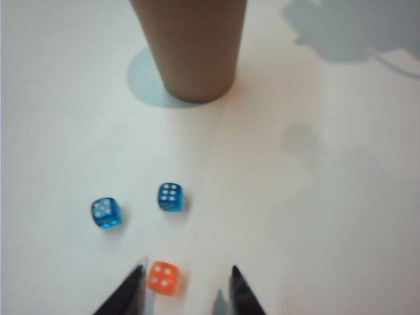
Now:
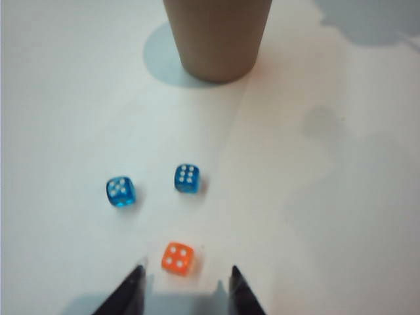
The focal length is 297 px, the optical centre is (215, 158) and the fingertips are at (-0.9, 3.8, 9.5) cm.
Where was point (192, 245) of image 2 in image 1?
[176, 263]
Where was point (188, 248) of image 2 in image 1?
[173, 266]
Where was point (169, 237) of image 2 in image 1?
[154, 256]
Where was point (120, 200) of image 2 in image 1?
[105, 221]
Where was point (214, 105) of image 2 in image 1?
[195, 124]
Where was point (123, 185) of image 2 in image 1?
[108, 206]
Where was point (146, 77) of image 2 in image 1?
[129, 99]
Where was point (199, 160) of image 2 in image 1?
[181, 178]
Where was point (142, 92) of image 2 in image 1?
[126, 114]
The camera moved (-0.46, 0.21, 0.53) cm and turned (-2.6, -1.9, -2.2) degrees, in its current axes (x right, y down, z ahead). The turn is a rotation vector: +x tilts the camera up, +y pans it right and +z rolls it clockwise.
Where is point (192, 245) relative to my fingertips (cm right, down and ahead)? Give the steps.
In image 1: (176, 263)
Lens distortion: small
Corrected for the turn = (176, 263) rotated by (2.6, 1.9, 2.2) degrees = (183, 246)
Shift in x = 183 - 192 = -9 px, too small to triangulate
Depth by eye ≈ 14.5 cm
Right of the camera = (x - centre x) × depth / focal length = (192 - 215) × 14.5 / 297 = -1.1 cm
Down from the camera = (y - centre y) × depth / focal length = (245 - 158) × 14.5 / 297 = 4.2 cm
Offset = (right, down, depth) - fingertips = (-1.1, 4.2, 14.5) - (-0.9, 3.8, 9.5) = (-0.2, 0.4, 5.0) cm
Between the fingers? no
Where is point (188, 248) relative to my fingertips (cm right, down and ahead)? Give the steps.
In image 1: (173, 266)
Lens distortion: small
Corrected for the turn = (173, 266) rotated by (2.6, 1.9, 2.2) degrees = (180, 249)
Shift in x = 180 - 188 = -8 px, too small to triangulate
Depth by eye ≈ 13.3 cm
Right of the camera = (x - centre x) × depth / focal length = (188 - 215) × 13.3 / 297 = -1.2 cm
Down from the camera = (y - centre y) × depth / focal length = (248 - 158) × 13.3 / 297 = 4.0 cm
Offset = (right, down, depth) - fingertips = (-1.2, 4.0, 13.3) - (-0.9, 3.8, 9.5) = (-0.3, 0.2, 3.8) cm
Between the fingers? no
